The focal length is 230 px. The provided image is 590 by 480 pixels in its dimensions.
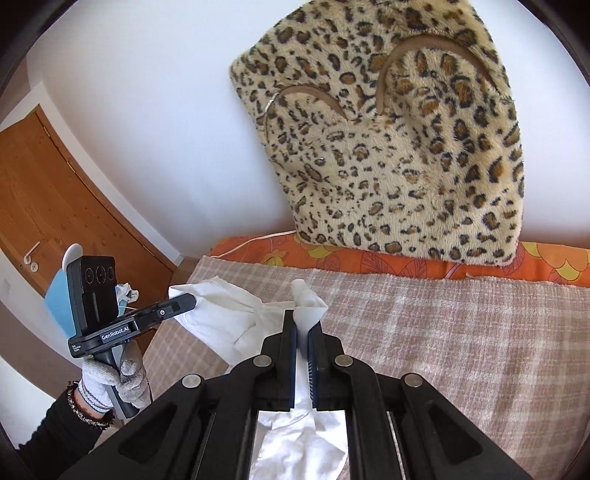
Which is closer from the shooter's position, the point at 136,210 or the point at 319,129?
the point at 319,129

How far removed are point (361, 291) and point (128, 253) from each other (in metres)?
1.649

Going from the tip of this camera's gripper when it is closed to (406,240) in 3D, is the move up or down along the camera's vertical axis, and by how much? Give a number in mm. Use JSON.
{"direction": "up", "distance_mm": 56}

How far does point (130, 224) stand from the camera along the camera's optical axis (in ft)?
4.414

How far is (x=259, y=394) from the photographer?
66 millimetres

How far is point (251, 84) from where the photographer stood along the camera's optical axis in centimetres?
25.7

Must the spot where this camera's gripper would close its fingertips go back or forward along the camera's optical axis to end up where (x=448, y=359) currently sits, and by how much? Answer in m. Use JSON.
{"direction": "forward", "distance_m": 0.048}

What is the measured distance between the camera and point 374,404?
2.16 inches

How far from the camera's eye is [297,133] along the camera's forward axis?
0.954 ft

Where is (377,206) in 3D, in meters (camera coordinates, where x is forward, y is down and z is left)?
(0.282, -0.065, -0.105)

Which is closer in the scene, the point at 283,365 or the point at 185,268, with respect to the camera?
the point at 283,365

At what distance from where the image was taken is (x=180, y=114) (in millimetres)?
419

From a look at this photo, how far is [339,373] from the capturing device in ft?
0.238

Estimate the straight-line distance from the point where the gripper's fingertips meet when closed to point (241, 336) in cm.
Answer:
8.3

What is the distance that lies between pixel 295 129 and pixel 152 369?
594mm

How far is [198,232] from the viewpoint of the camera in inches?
40.59

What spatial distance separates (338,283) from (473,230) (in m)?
0.197

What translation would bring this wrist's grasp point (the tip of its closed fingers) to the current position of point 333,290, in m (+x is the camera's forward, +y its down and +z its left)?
(0.189, 0.012, -0.050)

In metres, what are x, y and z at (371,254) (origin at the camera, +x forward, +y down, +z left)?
(0.330, -0.003, -0.112)

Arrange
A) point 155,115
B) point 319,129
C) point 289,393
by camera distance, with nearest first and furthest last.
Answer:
point 289,393, point 319,129, point 155,115

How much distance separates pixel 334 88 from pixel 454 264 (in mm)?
265

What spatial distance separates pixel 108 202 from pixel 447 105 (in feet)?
6.052

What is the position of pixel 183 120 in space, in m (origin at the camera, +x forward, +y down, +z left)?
(0.433, -0.333, 0.279)

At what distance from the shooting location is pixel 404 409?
53 millimetres

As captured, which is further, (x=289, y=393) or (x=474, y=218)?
(x=474, y=218)

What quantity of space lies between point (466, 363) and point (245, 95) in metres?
0.449

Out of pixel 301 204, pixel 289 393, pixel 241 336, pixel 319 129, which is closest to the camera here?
pixel 289 393
